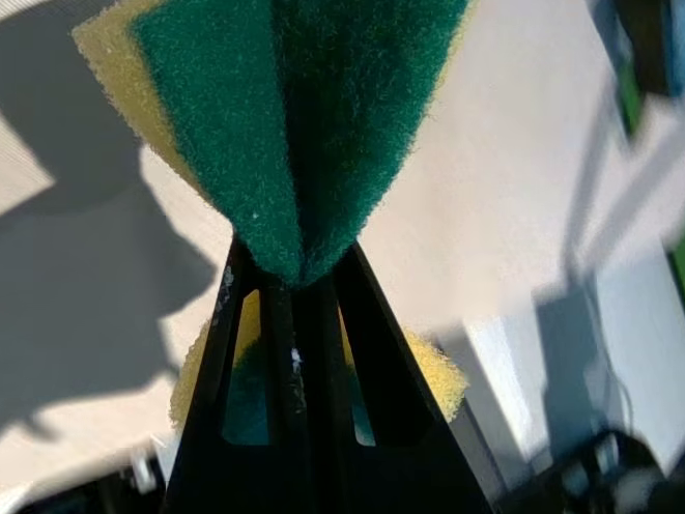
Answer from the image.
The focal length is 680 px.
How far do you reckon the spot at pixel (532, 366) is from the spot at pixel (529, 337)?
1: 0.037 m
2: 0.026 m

2

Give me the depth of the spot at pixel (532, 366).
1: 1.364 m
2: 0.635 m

2

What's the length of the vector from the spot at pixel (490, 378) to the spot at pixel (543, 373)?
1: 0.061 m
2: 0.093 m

1

